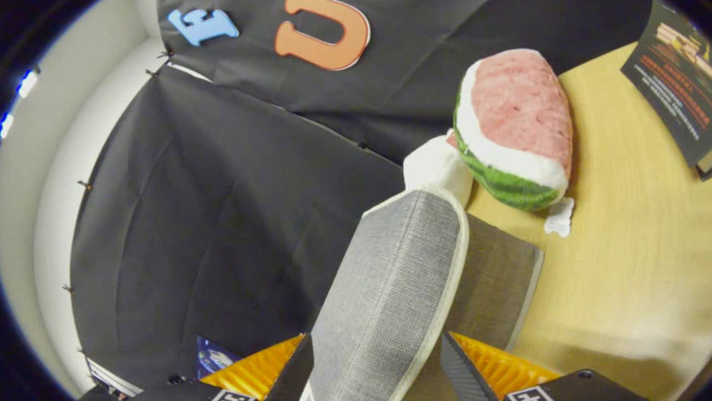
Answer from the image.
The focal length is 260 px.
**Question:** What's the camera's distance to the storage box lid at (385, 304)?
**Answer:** I'd say 0.167 m.

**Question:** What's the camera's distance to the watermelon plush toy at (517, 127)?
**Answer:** I'd say 0.241 m.

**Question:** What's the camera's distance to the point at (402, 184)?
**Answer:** I'd say 1.024 m.

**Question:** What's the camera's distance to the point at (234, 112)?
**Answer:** I'd say 1.023 m.

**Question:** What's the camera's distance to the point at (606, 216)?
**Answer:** I'd say 0.186 m.

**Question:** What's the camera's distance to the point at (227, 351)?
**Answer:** I'd say 0.856 m.

